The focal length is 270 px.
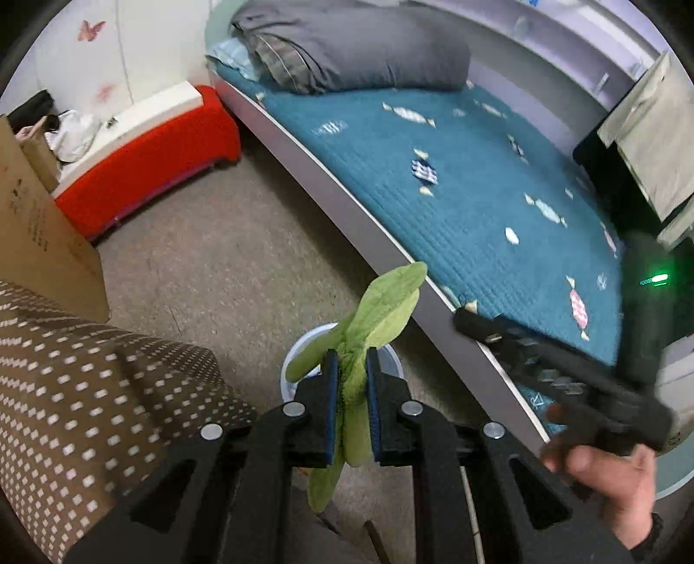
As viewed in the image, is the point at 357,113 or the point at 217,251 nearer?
the point at 357,113

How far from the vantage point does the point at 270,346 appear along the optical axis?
766 millimetres

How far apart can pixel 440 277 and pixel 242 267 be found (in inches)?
26.16

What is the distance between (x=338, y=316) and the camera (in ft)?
2.746

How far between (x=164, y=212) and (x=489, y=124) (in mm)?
1366

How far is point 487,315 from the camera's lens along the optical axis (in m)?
0.421

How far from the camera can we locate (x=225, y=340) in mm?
748

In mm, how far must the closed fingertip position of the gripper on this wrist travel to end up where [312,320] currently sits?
700

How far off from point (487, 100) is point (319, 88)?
0.887 meters

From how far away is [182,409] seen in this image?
0.145 meters

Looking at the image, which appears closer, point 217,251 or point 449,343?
point 449,343

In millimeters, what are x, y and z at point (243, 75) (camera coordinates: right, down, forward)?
(-382, -778, 678)

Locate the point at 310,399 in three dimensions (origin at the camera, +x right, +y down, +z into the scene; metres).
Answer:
(-0.013, 0.037, 0.083)

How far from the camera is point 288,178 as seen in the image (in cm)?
105.0

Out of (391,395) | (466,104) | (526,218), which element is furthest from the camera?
(466,104)

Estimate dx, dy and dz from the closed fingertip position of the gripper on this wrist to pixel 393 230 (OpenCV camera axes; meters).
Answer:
(0.084, -0.145, 0.355)

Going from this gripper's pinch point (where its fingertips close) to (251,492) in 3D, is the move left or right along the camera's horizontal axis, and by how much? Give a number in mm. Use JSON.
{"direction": "left", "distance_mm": 21}

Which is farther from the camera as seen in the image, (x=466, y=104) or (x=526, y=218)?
(x=466, y=104)

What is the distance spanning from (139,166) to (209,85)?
537mm

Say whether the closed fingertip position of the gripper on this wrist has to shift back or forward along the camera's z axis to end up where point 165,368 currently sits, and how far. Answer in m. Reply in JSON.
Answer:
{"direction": "forward", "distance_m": 0.020}

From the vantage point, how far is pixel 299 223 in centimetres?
96.0

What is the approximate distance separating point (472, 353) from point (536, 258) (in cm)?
28.4

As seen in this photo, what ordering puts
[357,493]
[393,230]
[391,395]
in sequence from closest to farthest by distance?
1. [391,395]
2. [393,230]
3. [357,493]

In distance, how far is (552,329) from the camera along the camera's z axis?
16.94 inches

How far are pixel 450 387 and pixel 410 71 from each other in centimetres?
110.0

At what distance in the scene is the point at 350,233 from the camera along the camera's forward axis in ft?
1.996

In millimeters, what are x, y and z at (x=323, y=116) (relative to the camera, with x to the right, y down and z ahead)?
(-67, -461, 600)
